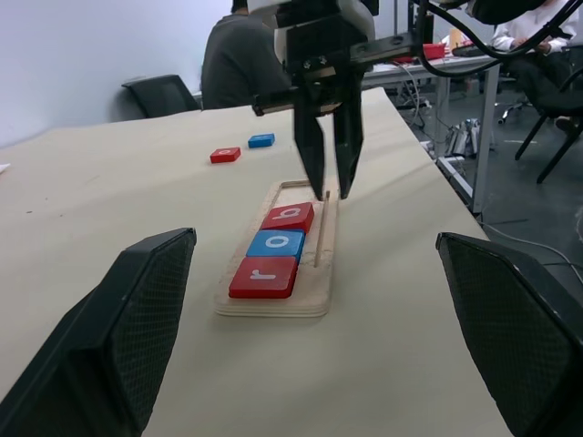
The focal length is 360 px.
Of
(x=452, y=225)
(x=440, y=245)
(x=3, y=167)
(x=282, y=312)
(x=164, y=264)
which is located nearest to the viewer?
(x=164, y=264)

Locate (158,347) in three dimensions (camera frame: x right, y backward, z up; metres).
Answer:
(-0.028, -0.075, -0.026)

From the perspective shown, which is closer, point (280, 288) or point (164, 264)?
point (164, 264)

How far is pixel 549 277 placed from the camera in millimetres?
68

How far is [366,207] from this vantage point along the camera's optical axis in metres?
0.260

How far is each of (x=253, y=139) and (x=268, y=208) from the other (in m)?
0.214

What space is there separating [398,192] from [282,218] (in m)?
0.101

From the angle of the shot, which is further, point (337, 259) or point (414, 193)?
point (414, 193)

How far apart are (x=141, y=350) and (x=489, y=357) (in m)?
0.071

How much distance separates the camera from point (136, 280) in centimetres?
6.6

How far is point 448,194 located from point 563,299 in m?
0.220

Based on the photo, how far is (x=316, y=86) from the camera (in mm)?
202

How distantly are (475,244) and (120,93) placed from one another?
1.127 meters

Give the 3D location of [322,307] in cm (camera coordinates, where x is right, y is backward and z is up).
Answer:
(1.5, -16.9, -4.0)

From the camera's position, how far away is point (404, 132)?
417 mm

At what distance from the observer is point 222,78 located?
93.0cm

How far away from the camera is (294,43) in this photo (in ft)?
0.620

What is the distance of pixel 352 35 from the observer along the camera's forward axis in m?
0.191

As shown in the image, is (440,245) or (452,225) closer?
(440,245)

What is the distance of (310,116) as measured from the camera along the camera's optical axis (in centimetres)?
21.2

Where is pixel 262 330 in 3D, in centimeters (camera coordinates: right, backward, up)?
(-1.3, -16.7, -5.1)

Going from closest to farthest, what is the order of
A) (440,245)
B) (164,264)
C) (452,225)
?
(164,264) → (440,245) → (452,225)

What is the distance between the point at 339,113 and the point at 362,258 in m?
0.085
